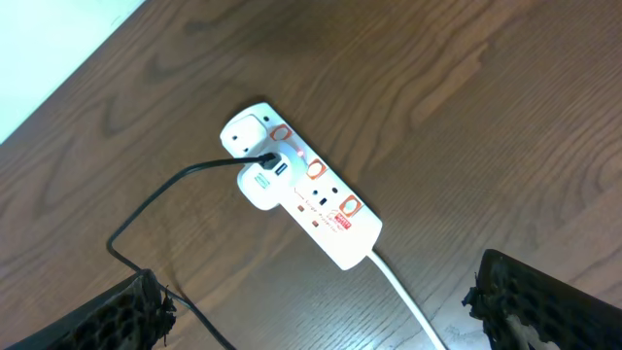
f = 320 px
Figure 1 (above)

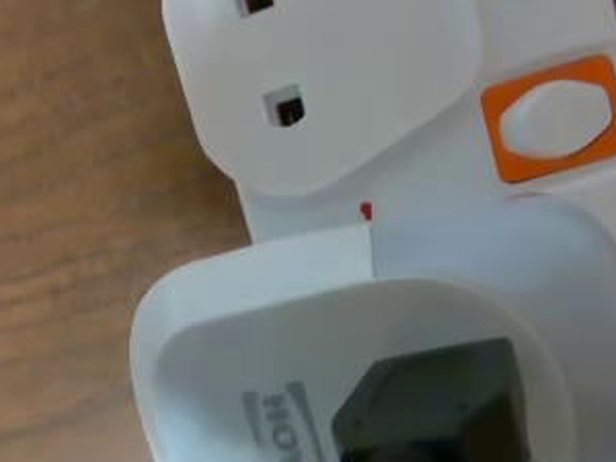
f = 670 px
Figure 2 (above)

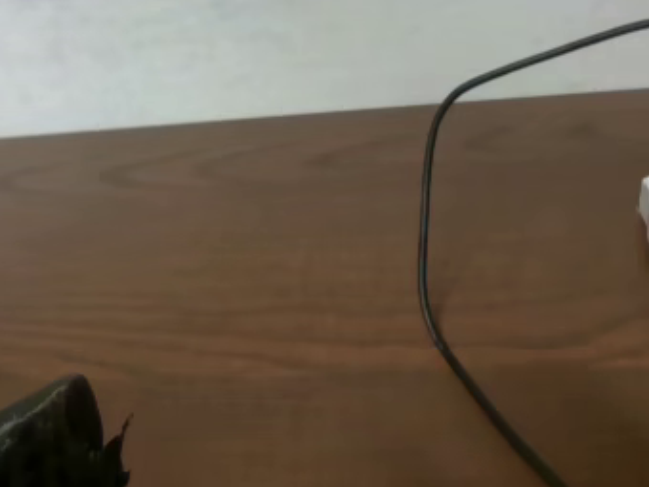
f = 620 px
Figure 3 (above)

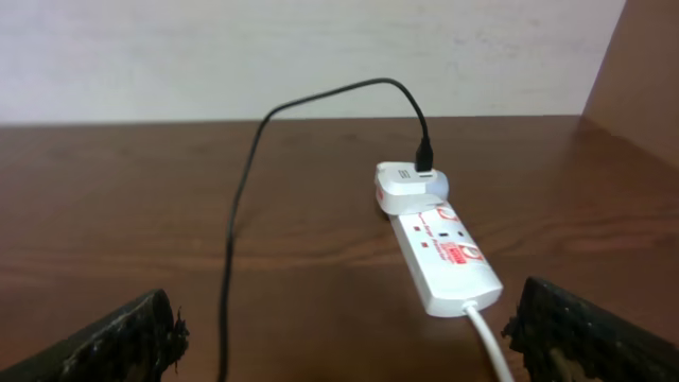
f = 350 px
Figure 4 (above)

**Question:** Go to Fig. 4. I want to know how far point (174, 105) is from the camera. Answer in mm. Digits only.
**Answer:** 573

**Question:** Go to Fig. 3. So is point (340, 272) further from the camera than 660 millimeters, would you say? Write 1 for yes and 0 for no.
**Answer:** 0

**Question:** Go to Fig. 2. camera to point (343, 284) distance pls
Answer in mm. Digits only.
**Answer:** 80

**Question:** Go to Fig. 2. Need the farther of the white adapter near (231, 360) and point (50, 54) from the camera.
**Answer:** point (50, 54)

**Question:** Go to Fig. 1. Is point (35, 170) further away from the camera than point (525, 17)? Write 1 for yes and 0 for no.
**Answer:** 1

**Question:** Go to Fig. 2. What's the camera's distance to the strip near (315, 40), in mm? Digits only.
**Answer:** 108

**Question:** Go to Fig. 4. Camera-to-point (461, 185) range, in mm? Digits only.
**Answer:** 436

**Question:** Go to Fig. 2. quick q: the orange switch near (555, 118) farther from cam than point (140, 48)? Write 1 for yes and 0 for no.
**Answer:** 0

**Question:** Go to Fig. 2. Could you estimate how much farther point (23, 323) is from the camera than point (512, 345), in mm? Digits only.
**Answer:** 82

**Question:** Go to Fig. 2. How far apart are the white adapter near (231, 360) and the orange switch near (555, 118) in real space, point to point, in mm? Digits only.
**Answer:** 62

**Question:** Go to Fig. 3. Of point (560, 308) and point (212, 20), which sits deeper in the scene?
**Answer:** point (212, 20)

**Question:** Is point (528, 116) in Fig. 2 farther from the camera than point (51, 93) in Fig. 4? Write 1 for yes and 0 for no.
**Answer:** 0

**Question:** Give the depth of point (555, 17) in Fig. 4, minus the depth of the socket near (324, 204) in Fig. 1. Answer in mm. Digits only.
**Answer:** 212

